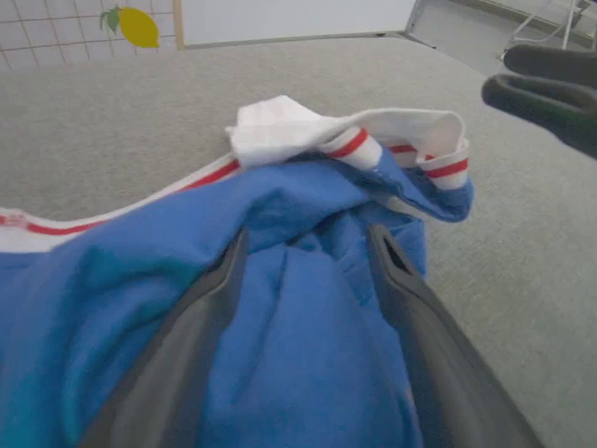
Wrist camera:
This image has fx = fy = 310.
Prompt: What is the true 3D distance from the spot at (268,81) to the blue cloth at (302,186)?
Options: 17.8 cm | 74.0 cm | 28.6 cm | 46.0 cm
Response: 17.8 cm

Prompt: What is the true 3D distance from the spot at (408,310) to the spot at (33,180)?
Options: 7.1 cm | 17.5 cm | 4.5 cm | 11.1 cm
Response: 17.5 cm

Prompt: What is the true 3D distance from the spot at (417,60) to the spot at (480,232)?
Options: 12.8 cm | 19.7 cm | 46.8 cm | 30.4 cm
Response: 30.4 cm

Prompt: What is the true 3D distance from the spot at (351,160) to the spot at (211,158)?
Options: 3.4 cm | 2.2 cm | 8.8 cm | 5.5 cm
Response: 8.8 cm

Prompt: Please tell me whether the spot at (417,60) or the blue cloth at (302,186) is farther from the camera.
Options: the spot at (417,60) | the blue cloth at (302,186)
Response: the spot at (417,60)

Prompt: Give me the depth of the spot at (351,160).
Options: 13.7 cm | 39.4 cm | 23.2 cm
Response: 13.7 cm

